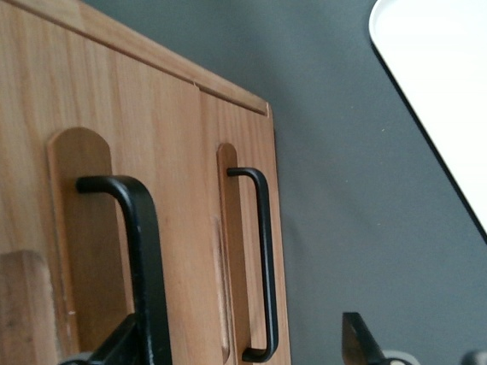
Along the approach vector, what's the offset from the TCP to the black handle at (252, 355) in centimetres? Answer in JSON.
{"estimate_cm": 12}
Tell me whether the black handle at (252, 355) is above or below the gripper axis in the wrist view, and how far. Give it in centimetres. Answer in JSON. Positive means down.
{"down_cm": 10}
